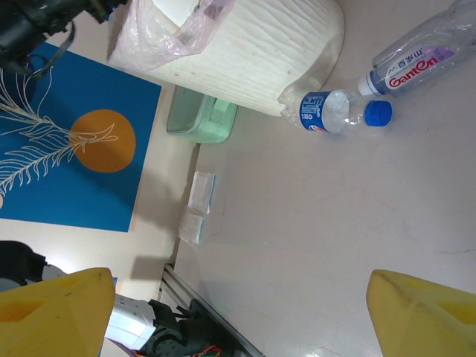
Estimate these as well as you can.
If this photo were mirrored horizontally, on which side of the gripper would the bottle @ (341, 111) appear, left or right?
Left
Bucketing x into two bins where bin 0 is the right half, which does the white cap @ (367, 89) fall in, column 0 or column 1?
Column 0
